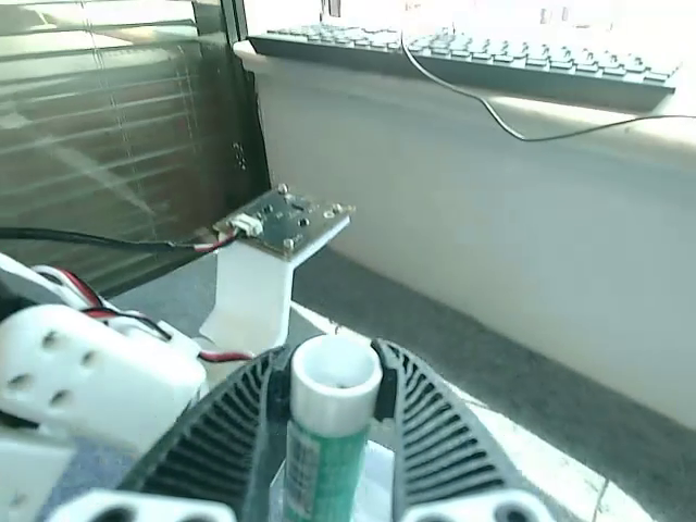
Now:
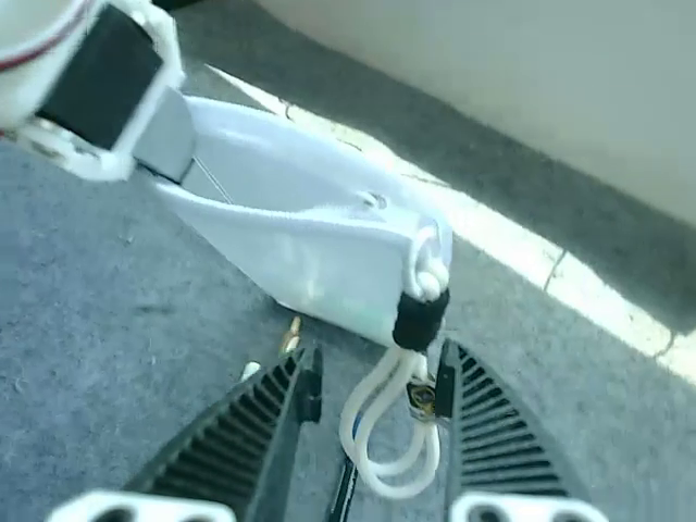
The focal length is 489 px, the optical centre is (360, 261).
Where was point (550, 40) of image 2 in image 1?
[561, 280]
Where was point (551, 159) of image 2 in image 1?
[579, 376]
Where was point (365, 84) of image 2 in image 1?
[401, 304]
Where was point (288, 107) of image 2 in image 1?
[337, 327]
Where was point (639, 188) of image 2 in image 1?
[668, 408]
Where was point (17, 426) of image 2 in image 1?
out of view
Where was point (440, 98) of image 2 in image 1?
[469, 316]
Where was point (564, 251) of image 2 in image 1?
[607, 480]
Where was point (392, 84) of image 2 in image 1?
[424, 303]
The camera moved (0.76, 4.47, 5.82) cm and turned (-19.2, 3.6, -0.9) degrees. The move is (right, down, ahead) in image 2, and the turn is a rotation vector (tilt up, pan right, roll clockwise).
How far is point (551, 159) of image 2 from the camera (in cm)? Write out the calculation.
Match in image 1: (579, 376)
Lens distortion: small
Without the rotation = (579, 376) rotated by (19.2, -3.6, 0.9) degrees = (538, 212)
Disparity in y = 212 - 159 = 53 px
Pixels from centre = 212 - 261 = -49 px
Depth = (focal length · move down - pixels from centre · move ahead) / disparity = (489 · 4.47 - (-49) · 5.82) / 53 = (2185.83 - (-285.18)) / 53 = 2471.01 / 53 = 46.6 cm
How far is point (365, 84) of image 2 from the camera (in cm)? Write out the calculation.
Match in image 1: (401, 304)
Lens distortion: small
Without the rotation = (401, 304) rotated by (19.2, -3.6, 0.9) degrees = (371, 138)
Disparity in y = 138 - 84 = 54 px
Pixels from centre = 138 - 261 = -123 px
Depth = (focal length · move down - pixels from centre · move ahead) / disparity = (489 · 4.47 - (-123) · 5.82) / 54 = (2185.83 - (-715.86)) / 54 = 2901.69 / 54 = 53.7 cm
